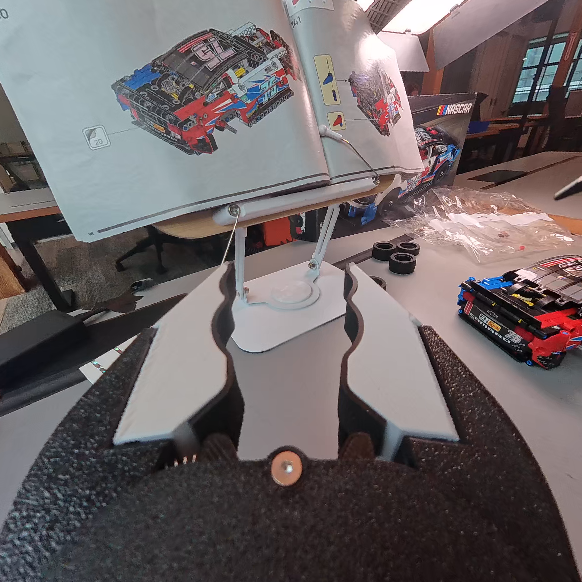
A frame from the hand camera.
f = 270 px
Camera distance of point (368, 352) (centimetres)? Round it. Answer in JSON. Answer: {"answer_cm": 8}
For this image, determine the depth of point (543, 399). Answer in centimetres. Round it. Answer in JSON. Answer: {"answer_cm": 25}
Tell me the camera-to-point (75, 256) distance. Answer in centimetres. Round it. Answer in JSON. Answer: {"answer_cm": 258}
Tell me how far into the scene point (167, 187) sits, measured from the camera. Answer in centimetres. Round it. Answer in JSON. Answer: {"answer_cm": 23}
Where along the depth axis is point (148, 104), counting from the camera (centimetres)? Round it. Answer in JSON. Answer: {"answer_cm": 23}
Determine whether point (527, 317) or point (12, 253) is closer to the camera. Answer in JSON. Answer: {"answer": "point (527, 317)"}
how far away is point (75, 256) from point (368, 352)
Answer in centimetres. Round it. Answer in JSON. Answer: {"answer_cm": 323}
